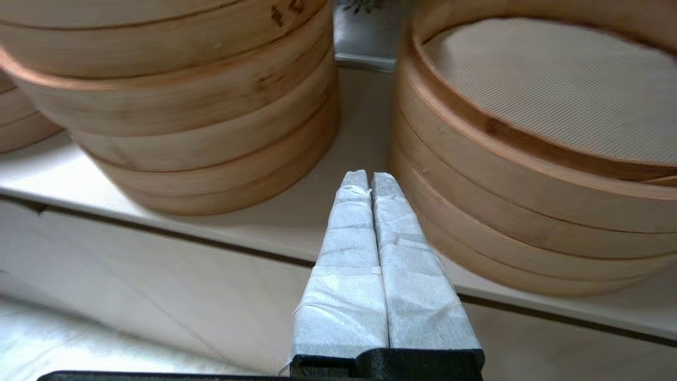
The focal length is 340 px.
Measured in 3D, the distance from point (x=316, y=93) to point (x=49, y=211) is 35.8 centimeters.
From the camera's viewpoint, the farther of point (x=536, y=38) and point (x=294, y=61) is point (x=536, y=38).
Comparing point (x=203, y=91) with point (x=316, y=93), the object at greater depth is point (x=316, y=93).
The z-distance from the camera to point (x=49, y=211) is 40.9 centimeters.
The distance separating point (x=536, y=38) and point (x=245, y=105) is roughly 27.5 centimeters.
